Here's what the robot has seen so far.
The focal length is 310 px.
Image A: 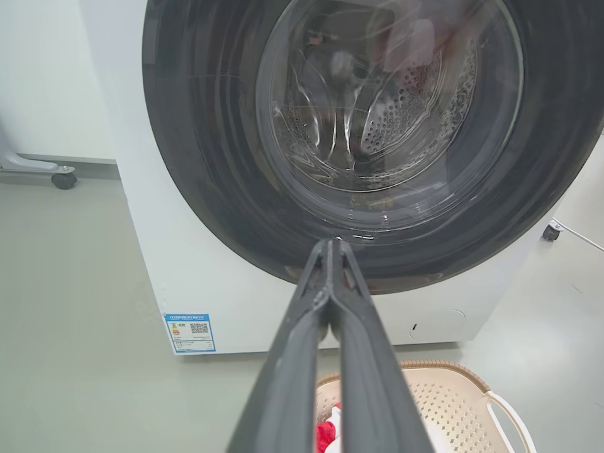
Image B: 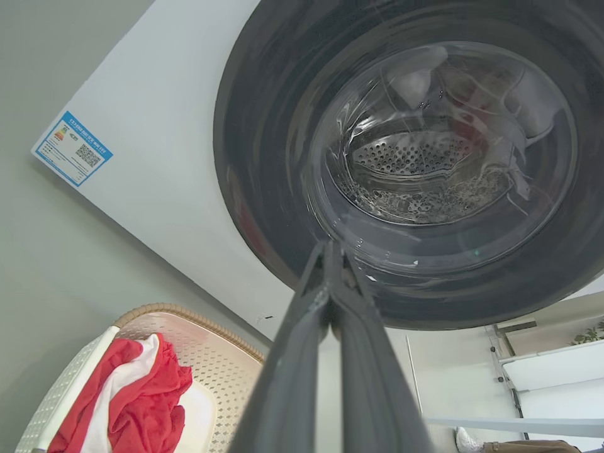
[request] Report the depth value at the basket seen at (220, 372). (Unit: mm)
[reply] I'd estimate 510mm.
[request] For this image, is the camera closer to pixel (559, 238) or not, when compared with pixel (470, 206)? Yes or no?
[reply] Yes.
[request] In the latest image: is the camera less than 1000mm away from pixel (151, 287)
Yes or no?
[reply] Yes.
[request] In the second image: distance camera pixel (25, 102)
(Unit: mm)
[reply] Looks like 497mm.
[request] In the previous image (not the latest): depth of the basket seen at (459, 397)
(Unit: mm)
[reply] Approximately 445mm.
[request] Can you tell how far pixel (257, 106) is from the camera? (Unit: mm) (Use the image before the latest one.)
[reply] Estimated at 337mm.
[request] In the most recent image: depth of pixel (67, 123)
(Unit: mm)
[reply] 411mm, roughly.
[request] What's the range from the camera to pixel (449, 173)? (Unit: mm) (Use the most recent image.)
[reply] 392mm, roughly.
